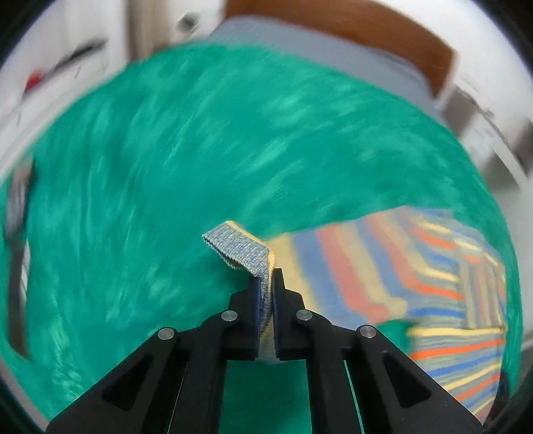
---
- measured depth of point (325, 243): 0.19 m
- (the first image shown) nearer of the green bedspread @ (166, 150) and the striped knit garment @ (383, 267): the striped knit garment
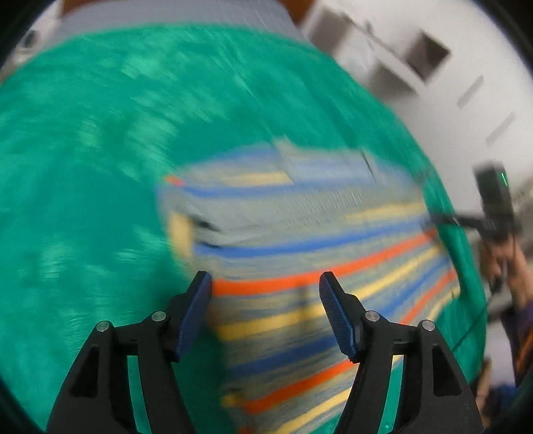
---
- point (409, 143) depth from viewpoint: 0.37 m
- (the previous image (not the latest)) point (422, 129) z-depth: 0.44 m
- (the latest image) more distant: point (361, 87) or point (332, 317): point (361, 87)
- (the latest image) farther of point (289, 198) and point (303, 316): point (289, 198)
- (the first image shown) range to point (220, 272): 0.17 m
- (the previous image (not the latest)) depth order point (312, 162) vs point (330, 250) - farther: point (312, 162)
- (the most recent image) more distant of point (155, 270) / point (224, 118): point (224, 118)
